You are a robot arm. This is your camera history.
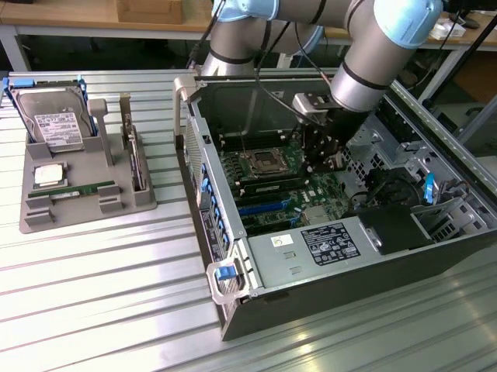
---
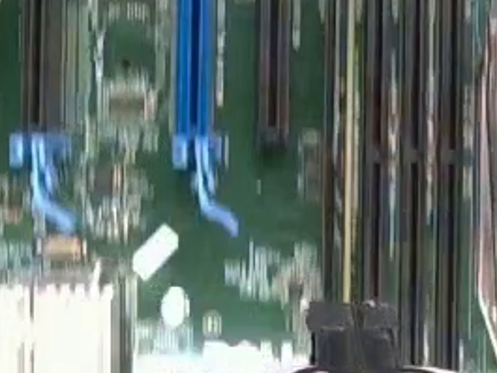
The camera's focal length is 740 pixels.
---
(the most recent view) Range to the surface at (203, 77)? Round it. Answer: Roughly 19 cm
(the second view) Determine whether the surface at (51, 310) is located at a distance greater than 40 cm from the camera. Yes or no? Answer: No
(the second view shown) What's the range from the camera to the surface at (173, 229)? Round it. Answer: Roughly 21 cm
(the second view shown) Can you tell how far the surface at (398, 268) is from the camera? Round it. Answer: Roughly 20 cm
